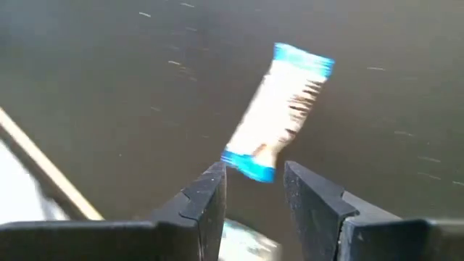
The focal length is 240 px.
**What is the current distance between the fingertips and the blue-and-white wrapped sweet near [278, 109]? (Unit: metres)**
0.066 m.

